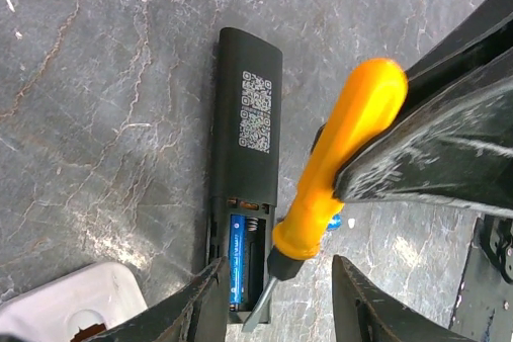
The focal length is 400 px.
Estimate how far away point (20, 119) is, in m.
0.148
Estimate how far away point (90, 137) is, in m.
0.164
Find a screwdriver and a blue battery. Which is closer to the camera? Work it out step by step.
Screwdriver: at (372, 96), depth ≈ 11.0 cm
Blue battery: at (237, 221), depth ≈ 19.4 cm
Comparison: 11.0 < 19.4
Closer to the camera: screwdriver
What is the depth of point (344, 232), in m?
0.263
